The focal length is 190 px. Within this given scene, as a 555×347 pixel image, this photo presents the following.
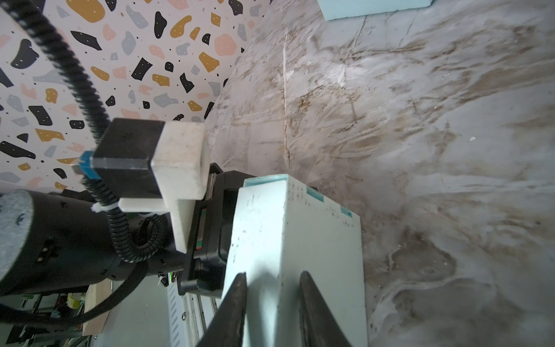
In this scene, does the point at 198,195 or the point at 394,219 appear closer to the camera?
the point at 198,195

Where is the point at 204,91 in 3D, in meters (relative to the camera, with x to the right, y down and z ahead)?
(-0.202, -0.221, 0.576)

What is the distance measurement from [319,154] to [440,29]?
0.497 ft

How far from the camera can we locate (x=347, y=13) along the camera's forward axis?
0.865 ft

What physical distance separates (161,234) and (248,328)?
113mm

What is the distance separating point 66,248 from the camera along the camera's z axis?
122 millimetres

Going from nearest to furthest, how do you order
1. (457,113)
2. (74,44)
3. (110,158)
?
(110,158), (457,113), (74,44)

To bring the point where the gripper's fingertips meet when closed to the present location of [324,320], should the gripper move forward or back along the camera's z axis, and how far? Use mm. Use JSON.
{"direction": "back", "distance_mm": 30}

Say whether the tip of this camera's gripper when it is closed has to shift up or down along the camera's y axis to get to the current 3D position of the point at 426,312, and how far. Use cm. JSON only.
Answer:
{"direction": "down", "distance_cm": 3.4}

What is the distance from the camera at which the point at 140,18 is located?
45.2 cm

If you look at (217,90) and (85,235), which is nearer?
(85,235)

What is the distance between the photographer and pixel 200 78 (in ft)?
1.830

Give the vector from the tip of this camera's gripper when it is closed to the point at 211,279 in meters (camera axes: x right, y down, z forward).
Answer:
(-0.044, 0.023, 0.047)

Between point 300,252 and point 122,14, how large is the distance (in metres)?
0.610

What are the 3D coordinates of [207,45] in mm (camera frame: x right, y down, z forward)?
(-179, -322, 530)

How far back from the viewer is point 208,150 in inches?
4.23

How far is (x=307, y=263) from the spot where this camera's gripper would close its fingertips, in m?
0.022

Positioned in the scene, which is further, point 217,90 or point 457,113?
point 217,90

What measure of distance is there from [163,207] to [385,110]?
0.663 feet

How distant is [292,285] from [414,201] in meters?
0.117

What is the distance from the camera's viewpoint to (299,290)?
0.297 ft

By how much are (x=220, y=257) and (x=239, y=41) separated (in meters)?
0.592

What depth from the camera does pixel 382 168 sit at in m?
0.172

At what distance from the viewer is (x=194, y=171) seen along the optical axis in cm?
9.1

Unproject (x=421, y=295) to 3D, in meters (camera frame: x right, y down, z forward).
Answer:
(0.098, 0.076, 0.128)

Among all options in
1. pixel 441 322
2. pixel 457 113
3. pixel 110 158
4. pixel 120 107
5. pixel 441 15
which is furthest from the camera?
pixel 120 107

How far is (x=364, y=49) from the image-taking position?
0.764ft
